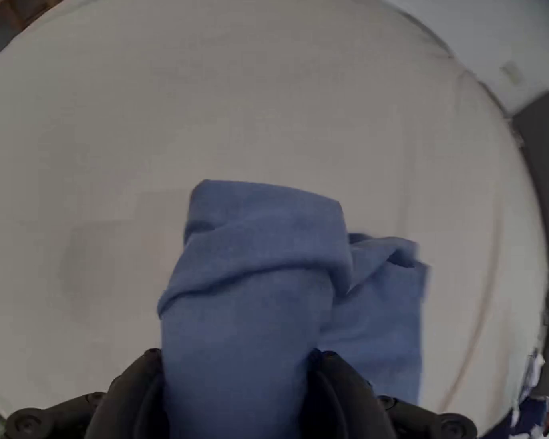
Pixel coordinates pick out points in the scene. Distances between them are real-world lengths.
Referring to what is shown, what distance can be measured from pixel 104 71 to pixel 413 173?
369 millimetres

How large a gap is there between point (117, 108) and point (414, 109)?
0.378 metres

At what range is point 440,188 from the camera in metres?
0.244

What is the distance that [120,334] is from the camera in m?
0.120

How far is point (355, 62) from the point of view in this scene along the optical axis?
27.6 cm

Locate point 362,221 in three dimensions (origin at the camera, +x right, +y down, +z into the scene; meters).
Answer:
(0.078, 0.000, 0.194)

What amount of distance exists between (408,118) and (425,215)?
5.68 inches

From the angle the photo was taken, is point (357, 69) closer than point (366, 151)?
No

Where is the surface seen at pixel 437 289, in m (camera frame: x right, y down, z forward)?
(0.180, 0.068, 0.201)

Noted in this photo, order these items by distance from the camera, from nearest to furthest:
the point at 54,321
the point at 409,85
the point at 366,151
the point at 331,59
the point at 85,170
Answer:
the point at 54,321
the point at 85,170
the point at 366,151
the point at 331,59
the point at 409,85

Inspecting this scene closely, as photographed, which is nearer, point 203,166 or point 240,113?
point 203,166

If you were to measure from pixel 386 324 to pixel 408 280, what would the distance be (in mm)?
47

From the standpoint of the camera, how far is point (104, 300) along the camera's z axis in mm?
124

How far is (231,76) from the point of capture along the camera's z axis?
0.676ft

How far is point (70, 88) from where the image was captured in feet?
0.523

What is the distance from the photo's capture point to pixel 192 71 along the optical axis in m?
0.198

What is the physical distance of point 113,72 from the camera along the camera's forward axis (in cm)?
17.7
